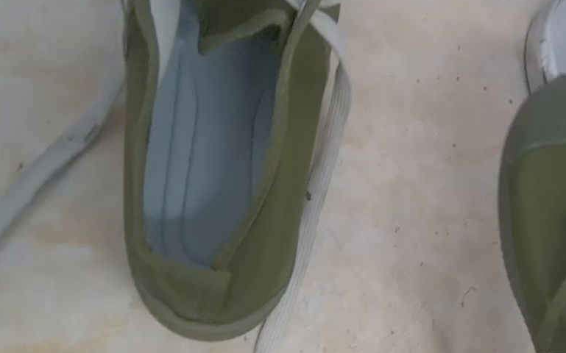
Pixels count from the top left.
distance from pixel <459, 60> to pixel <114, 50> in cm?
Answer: 21.9 cm
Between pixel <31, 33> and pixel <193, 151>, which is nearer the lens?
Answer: Pixel <193, 151>
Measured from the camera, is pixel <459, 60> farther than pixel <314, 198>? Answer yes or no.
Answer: Yes
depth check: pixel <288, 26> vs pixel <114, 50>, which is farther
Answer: Pixel <114, 50>
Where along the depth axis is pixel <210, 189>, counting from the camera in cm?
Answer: 23.1 cm
